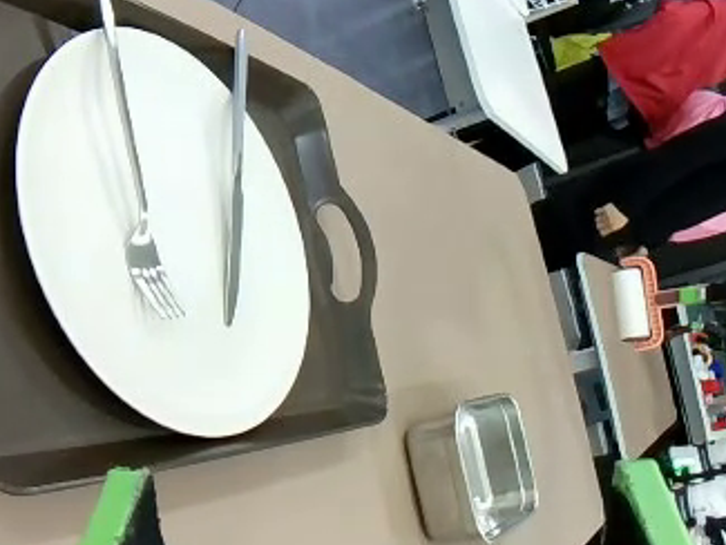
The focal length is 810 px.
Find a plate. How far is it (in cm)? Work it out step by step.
Position in the image: (204, 376)
Edges: (82, 33), (241, 432)
Apparent size = sqrt((241 - 82)^2 + (432 - 33)^2) = 430 px
Actual size: about 25.1 cm
Distance = focal length * actual size / apparent size = 810 * 25.1 / 430 = 47.3 cm
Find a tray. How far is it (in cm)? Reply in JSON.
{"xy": [41, 425], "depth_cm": 36.8}
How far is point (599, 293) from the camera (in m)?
2.29
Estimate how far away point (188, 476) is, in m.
0.45
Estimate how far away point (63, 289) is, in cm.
38.3
